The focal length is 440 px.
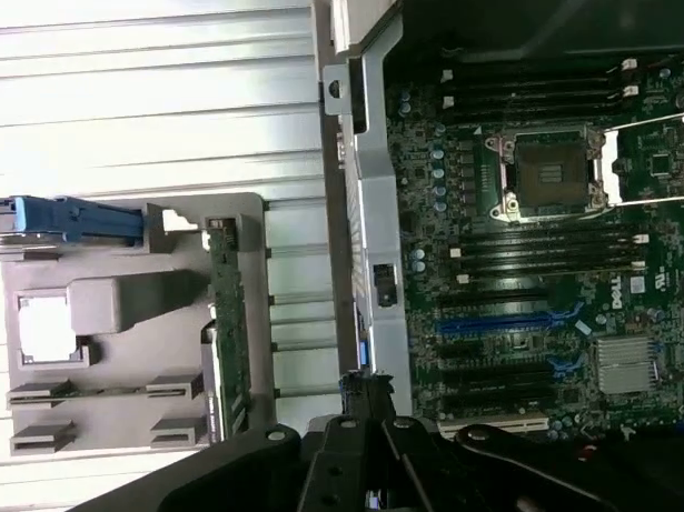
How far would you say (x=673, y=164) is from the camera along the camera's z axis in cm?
35.4

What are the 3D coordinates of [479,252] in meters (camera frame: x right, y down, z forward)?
(0.109, -0.003, 0.348)

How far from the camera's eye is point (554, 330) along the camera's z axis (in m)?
0.353

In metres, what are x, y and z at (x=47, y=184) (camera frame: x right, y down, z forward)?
(-0.246, -0.059, 0.362)

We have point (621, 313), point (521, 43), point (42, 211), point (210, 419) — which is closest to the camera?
point (42, 211)

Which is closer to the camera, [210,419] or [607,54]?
[210,419]

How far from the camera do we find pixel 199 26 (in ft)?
1.185

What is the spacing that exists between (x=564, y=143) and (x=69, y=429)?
1.535ft

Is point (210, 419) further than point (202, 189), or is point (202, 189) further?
point (202, 189)

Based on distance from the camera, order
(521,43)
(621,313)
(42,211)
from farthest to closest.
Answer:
1. (621,313)
2. (521,43)
3. (42,211)

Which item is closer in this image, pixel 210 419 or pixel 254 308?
pixel 210 419

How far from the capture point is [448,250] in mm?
342

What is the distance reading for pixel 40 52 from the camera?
360 mm

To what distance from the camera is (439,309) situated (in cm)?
35.0

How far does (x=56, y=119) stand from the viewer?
0.361 m

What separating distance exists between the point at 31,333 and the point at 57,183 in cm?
12.4

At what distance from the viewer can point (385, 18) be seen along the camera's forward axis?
206mm

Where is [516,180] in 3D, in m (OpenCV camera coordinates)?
(0.139, -0.060, 0.349)

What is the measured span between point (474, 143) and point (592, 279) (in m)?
0.146

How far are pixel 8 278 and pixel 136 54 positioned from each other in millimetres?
213

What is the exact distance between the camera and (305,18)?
1.184 ft

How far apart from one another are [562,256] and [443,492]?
12.56 inches

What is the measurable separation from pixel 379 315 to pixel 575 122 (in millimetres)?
264
